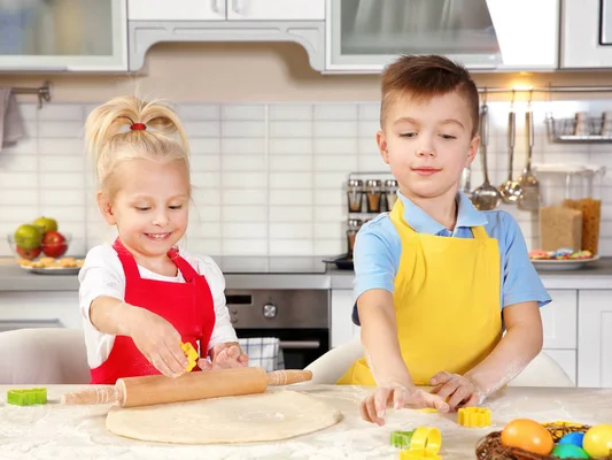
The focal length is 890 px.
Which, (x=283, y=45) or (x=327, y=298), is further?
(x=283, y=45)

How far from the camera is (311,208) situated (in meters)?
3.08

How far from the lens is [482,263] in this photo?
143cm

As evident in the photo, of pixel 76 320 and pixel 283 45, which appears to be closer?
pixel 76 320

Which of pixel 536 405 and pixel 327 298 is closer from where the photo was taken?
pixel 536 405

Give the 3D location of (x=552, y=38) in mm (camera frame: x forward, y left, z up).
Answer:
(2702, -752, 582)

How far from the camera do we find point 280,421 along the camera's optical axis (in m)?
1.06

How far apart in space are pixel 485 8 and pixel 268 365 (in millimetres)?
1465

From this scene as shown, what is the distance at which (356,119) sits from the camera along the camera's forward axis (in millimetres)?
3053

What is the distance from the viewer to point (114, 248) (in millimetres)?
1485

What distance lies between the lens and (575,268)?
8.66 ft

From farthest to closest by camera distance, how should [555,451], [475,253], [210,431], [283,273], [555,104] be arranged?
[555,104] > [283,273] > [475,253] > [210,431] > [555,451]

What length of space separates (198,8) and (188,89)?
43 cm

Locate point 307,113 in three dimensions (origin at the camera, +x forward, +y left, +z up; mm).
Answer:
(3053, -4, 402)

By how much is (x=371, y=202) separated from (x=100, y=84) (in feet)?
3.36

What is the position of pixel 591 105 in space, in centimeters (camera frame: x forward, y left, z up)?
(299, -96, 42)

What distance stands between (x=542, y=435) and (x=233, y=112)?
2.34 m

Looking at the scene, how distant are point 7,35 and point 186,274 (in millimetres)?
1550

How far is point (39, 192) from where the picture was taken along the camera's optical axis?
10.0ft

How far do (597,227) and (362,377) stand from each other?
5.53 ft

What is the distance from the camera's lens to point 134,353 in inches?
58.2

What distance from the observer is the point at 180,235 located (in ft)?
4.74

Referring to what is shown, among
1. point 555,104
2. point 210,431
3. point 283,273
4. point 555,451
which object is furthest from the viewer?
point 555,104
